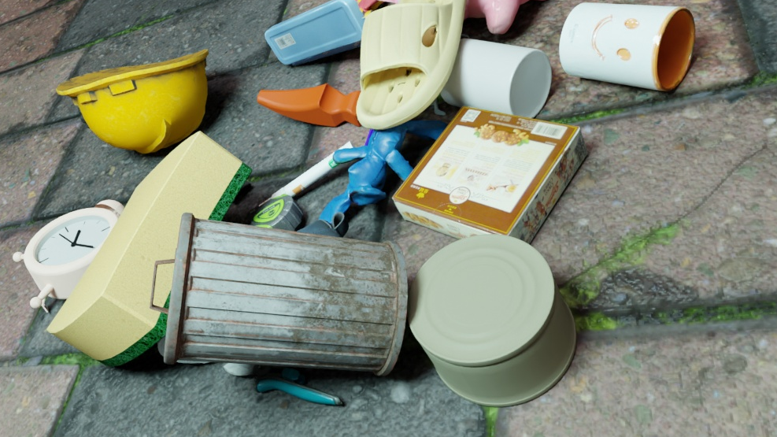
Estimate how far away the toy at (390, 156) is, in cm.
80.2
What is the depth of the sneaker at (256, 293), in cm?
76.4
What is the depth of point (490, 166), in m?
0.722
